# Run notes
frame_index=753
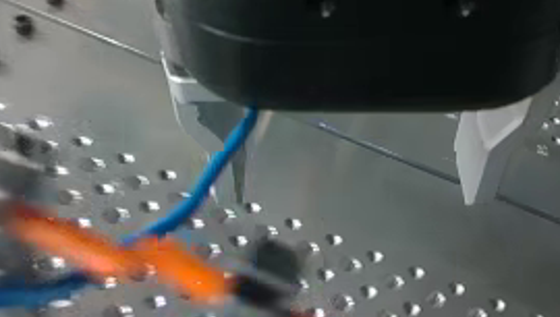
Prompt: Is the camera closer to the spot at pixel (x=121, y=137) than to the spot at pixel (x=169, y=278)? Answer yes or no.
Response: no

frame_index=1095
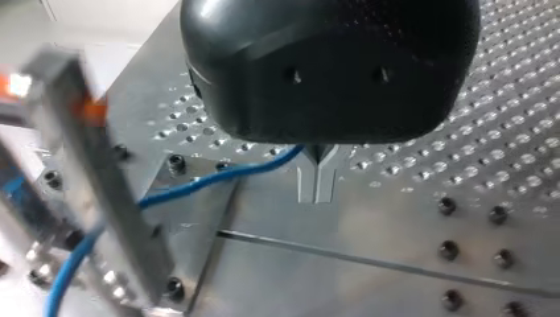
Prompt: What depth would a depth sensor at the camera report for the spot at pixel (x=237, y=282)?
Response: 215 mm

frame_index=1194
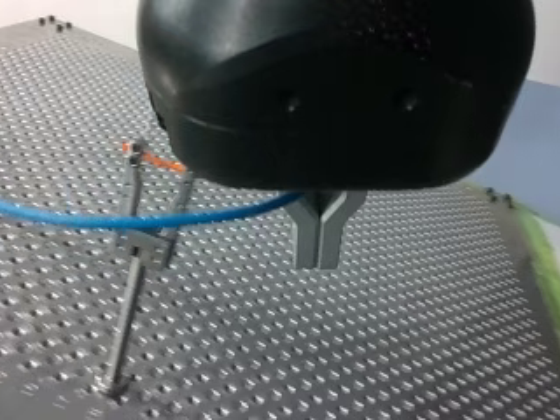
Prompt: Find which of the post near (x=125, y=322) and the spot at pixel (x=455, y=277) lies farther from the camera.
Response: the spot at pixel (x=455, y=277)

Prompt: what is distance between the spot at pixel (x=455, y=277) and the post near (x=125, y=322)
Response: 409 mm

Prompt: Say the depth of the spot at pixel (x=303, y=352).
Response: 412 mm

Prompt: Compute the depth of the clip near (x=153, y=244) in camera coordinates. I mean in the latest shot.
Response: 274 mm

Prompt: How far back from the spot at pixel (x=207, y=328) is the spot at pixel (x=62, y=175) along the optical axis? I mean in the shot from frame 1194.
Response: 104 mm

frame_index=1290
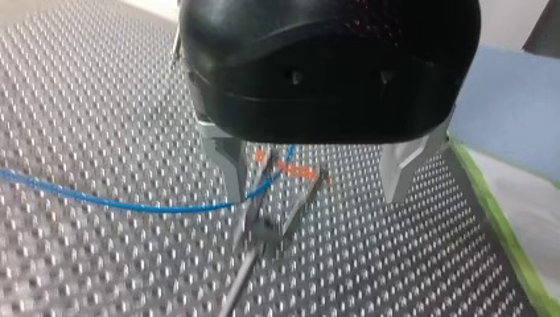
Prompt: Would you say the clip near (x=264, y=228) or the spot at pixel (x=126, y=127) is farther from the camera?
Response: the spot at pixel (x=126, y=127)

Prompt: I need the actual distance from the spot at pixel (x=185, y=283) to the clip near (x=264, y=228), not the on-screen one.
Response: 131 mm

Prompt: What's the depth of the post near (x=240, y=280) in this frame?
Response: 254 mm

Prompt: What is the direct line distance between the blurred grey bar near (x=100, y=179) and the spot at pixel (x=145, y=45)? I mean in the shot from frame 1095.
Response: 332 mm

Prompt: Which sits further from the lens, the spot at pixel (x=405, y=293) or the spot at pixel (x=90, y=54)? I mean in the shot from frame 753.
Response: the spot at pixel (x=90, y=54)

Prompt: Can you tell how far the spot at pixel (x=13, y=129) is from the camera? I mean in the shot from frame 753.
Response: 276 mm

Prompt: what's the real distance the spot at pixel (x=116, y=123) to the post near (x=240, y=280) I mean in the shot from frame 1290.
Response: 292 mm

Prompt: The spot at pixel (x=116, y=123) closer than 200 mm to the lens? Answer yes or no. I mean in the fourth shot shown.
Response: no

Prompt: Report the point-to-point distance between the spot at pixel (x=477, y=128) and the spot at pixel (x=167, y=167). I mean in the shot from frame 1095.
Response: 223 mm

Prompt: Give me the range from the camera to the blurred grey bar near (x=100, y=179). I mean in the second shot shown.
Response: 64 mm

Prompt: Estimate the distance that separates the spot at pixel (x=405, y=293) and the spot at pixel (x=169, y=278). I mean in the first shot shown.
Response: 102 mm

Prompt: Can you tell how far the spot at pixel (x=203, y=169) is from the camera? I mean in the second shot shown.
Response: 262 mm

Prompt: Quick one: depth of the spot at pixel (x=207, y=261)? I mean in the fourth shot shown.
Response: 352 mm

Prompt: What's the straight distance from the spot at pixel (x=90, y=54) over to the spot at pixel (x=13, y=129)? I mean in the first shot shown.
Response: 63 mm

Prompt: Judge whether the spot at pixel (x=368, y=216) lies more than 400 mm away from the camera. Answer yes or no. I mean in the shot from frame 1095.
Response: no

